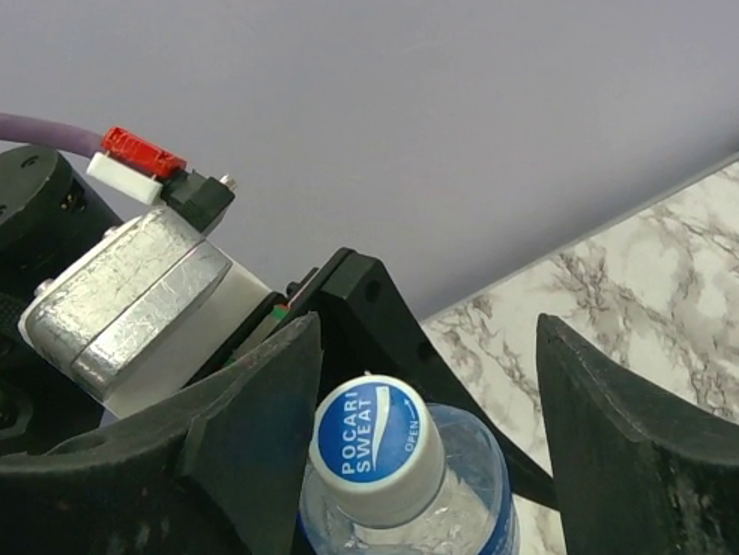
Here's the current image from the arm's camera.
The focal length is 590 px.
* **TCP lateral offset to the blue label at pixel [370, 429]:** 13 millimeters left
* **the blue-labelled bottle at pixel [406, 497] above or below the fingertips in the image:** below
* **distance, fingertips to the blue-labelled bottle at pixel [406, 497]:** 40 millimeters
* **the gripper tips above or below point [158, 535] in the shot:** above
